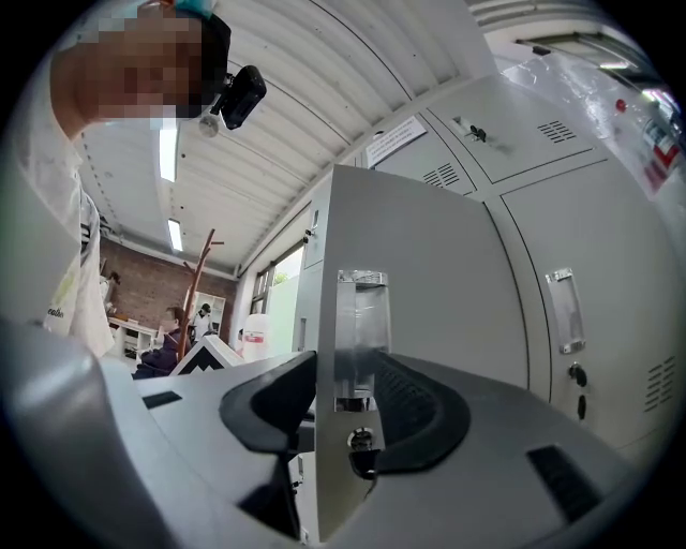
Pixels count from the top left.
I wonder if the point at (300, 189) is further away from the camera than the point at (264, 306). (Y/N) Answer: N.
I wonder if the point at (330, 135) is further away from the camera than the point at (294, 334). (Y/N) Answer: Y.
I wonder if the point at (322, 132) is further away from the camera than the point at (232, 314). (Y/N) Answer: N.
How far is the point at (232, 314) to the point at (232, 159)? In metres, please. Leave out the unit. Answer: 3.87
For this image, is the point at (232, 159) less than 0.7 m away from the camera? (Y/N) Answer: N.
